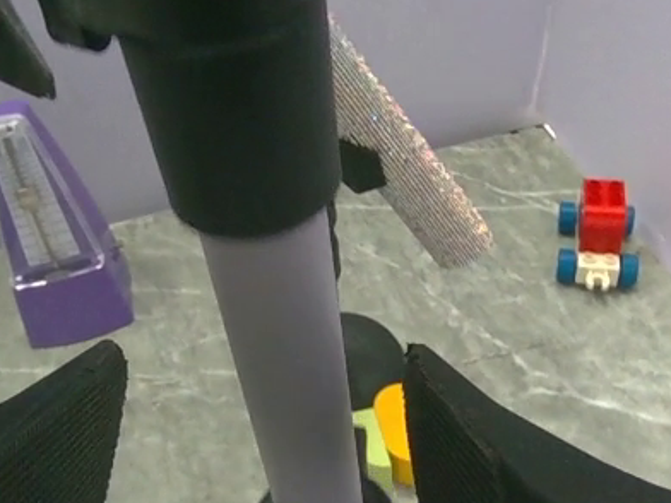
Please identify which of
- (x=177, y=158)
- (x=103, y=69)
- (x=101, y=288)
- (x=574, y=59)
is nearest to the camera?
(x=177, y=158)

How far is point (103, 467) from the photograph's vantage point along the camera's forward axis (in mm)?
128

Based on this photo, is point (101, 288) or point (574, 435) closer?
point (574, 435)

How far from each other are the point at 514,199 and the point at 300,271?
649mm

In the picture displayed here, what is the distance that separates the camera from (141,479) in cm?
52.6

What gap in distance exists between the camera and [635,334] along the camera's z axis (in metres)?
0.591

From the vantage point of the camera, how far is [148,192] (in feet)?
2.609

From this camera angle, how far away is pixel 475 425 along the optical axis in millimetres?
99

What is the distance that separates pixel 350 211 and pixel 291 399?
0.619m

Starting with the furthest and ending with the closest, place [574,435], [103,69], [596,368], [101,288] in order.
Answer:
1. [103,69]
2. [101,288]
3. [596,368]
4. [574,435]

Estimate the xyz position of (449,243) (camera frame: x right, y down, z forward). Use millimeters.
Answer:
(66, -4, 444)

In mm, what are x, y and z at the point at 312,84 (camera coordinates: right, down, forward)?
(-3, -20, 89)

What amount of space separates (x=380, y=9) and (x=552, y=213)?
0.257 m

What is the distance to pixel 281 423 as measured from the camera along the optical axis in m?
0.129

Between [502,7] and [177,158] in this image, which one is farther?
[502,7]

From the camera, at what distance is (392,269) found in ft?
2.201

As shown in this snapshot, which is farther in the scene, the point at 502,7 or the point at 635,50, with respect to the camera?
the point at 502,7

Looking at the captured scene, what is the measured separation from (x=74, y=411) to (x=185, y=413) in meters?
0.475

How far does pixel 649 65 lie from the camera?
0.634m

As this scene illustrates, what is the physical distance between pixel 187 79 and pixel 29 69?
0.900 ft

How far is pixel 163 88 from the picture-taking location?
3.39 inches

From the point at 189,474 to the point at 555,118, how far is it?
0.541m

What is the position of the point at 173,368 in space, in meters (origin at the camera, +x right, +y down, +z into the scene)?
(-0.134, 0.097, 0.604)
